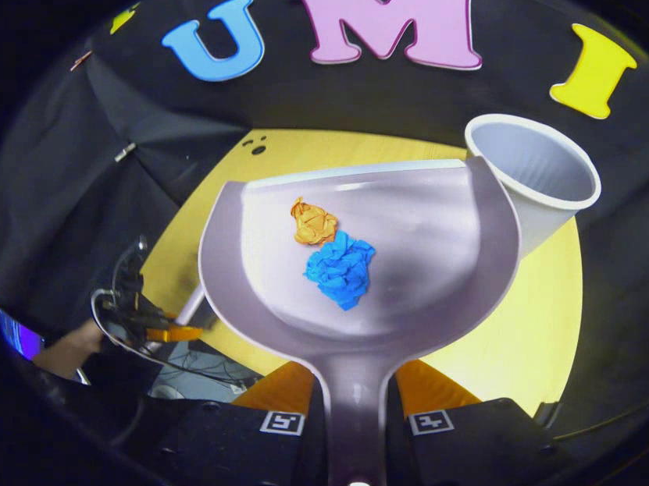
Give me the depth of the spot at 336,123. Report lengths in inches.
It's 22.7 in away.
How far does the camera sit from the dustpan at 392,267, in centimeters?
15.7 cm from the camera.
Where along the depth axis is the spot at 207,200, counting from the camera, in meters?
It's roughly 0.617 m from the lens.
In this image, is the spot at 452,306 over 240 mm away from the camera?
Nope
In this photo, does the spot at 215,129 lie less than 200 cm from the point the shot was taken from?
Yep
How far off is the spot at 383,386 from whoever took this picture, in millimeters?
Somewhere near 90 mm.
